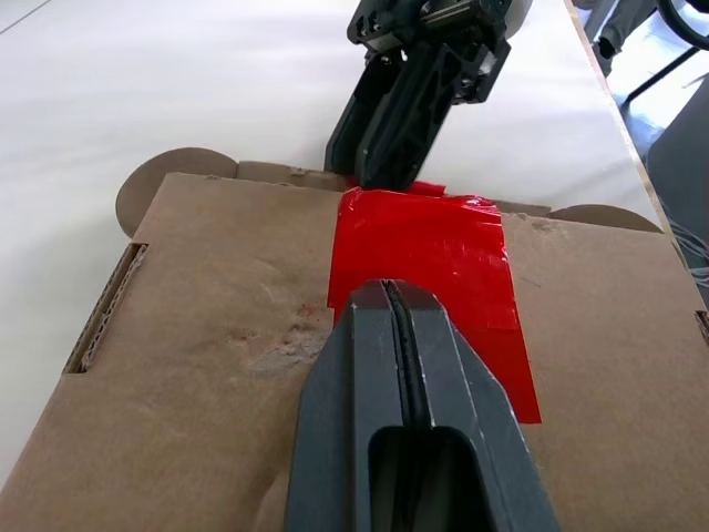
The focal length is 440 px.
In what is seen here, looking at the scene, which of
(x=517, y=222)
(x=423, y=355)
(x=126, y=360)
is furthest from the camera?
(x=517, y=222)

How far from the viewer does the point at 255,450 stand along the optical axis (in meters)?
0.086

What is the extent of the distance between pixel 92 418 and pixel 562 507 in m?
0.095

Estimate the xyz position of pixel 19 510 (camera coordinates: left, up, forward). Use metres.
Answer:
(0.059, -0.043, 0.076)

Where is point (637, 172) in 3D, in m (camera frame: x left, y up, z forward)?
(-0.154, 0.052, 0.235)

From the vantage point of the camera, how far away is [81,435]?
8.5 cm

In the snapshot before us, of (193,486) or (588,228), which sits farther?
(588,228)

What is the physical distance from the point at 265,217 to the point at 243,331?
1.43 inches

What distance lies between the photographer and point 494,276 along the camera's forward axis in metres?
0.110

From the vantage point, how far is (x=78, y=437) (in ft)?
0.277

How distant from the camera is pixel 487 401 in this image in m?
0.061

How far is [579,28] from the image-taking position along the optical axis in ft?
1.101

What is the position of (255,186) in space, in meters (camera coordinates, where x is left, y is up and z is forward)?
(0.030, 0.025, 0.133)

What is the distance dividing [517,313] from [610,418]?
32mm

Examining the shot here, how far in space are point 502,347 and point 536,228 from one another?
49 millimetres

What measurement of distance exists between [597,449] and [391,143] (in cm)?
10.8

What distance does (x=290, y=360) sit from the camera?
9.9cm

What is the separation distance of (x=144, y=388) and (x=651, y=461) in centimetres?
11.2

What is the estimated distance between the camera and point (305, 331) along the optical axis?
4.13 inches

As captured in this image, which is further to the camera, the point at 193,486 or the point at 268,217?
the point at 268,217

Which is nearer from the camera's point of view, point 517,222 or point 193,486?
point 193,486

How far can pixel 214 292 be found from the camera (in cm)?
11.0

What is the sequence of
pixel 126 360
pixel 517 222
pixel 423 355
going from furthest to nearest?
pixel 517 222 → pixel 126 360 → pixel 423 355
